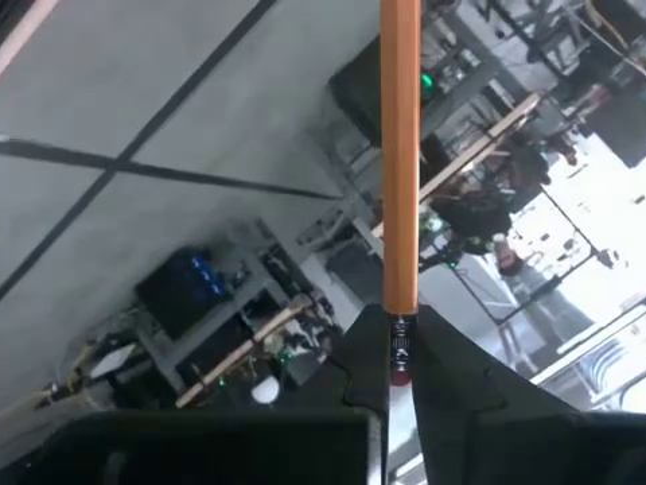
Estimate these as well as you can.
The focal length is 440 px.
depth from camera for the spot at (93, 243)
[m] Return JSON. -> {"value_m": 2.242}
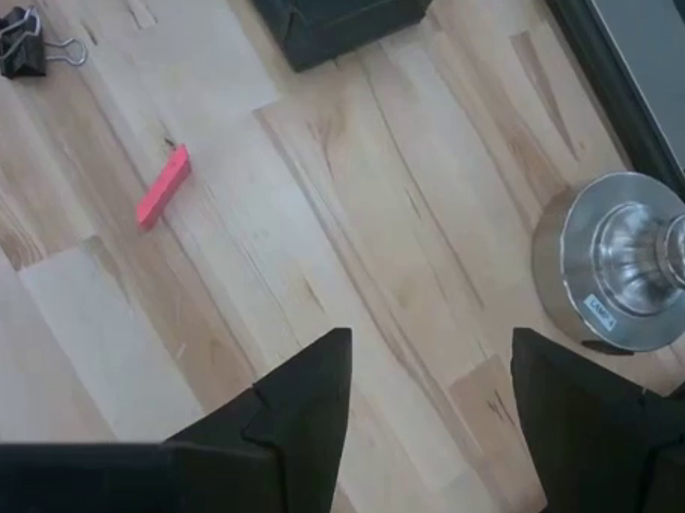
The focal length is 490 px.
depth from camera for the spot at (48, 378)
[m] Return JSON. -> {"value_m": 0.268}
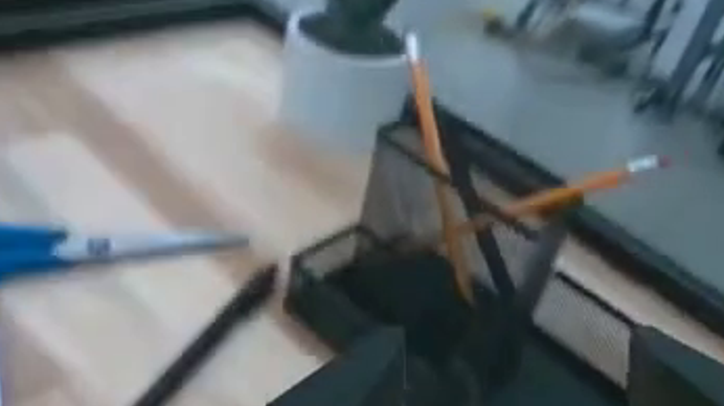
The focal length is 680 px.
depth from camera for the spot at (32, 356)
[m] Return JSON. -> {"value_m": 0.329}
